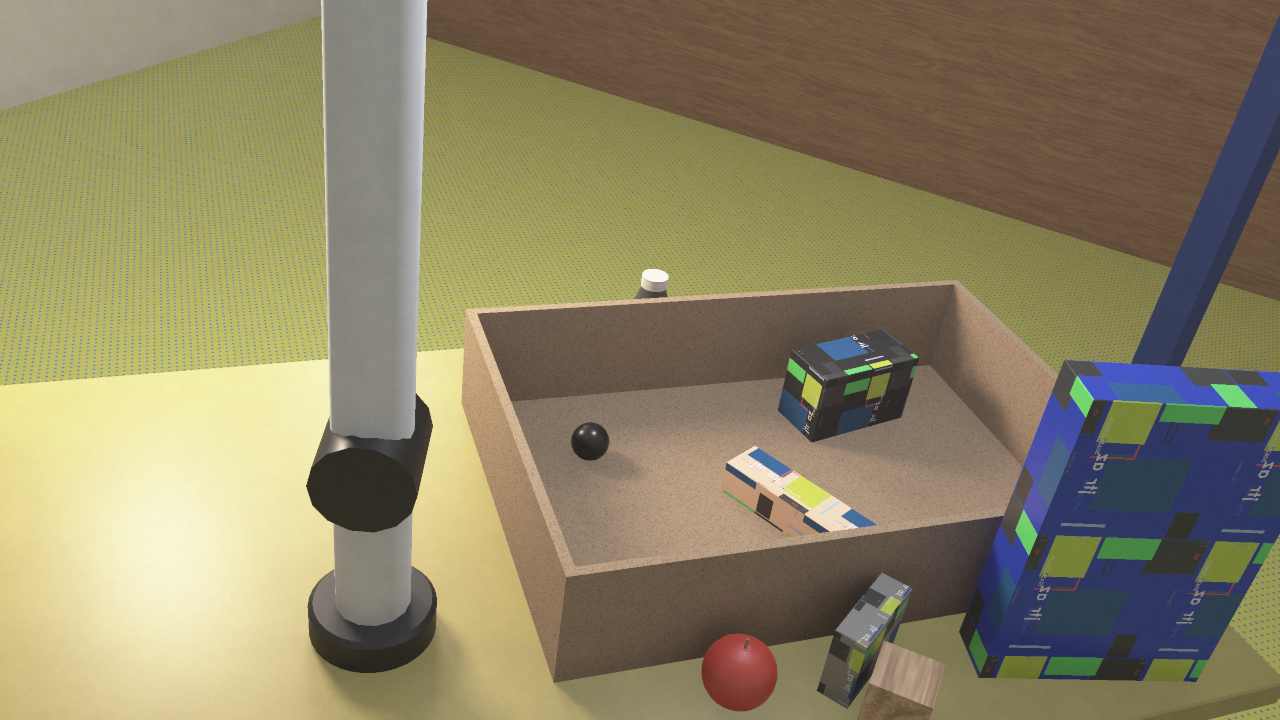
Tell me the distance from the camera to the cube seen at 901,686. Roughly is fine.
Answer:
923 mm.
Need depth of the spot at pixel 973,645 from the camera. Roughly is fine.
Answer:
1025 mm.
Tell me how far it is between the spot at pixel 973,645 and the box seen at 863,639. Roughly is fine.
Answer:
152 mm.
Could you estimate how far the spot at pixel 539,149 is from the camera? Roughly is fine.
Answer:
4174 mm.
In terms of distance from the camera, does the box seen at 863,639 exceed the spot at pixel 663,529?
Answer:
Nope.
Of the spot at pixel 522,524 and the spot at pixel 664,402, which lies nearer to the camera?
Answer:
The spot at pixel 522,524.
Estimate the camera's range to the spot at pixel 97,512. Roughly is fine.
Answer:
1050 mm.
At what distance from the camera does the spot at pixel 226,556 appear? Roughly is fine.
Answer:
1023 mm.
